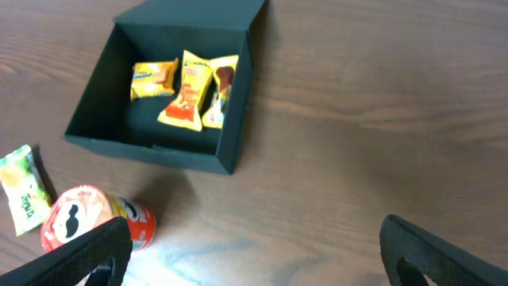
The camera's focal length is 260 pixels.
The arm sets a ruler down so it separates the yellow-and-red snack packet at pixel (223, 64) from the red can at pixel (83, 209). Which side of the ruler is the red can at pixel (83, 209) on in the image, right or left?
=> left
Picture this frame reflected across its horizontal center line. On which side of the red can at pixel (83, 209), left or right, does the yellow-and-red snack packet at pixel (223, 64) land?
=> right
With the camera held level facing south, which way from centre lies the green packet at pixel (20, 178), west or east?
=> east
In a mirrored copy of this image, which would be further right, the green packet at pixel (20, 178) or the yellow Apollo packet at pixel (178, 115)?
=> the green packet
